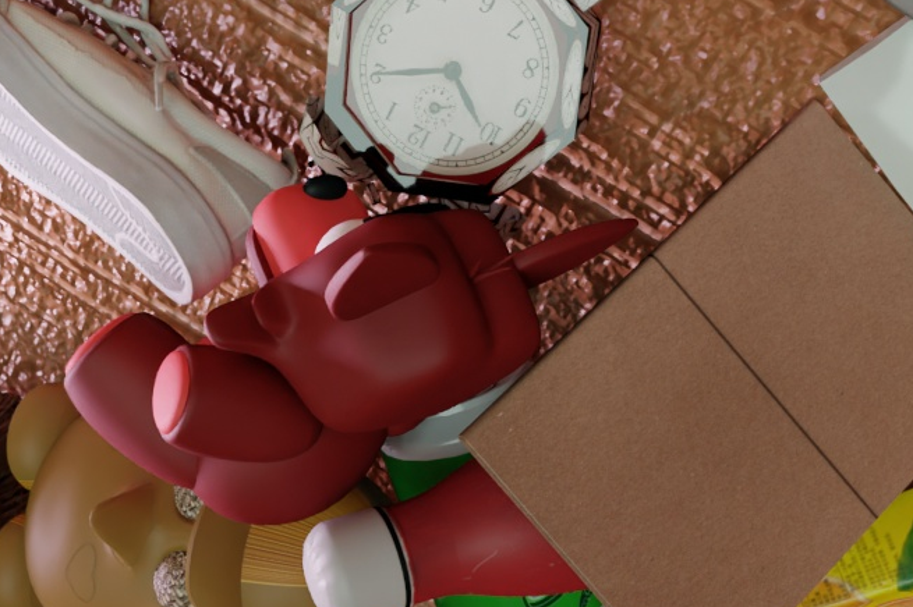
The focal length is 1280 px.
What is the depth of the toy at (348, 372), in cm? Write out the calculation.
Opposite edges: (243, 523), (630, 220)
Physical span ~ 19.7 cm
Span in the image = sqrt((630 - 243)**2 + (523 - 220)**2) = 492 px
Distance from the camera = focal length * physical span / span in the image = 1280 * 19.7 / 492 = 51.3 cm
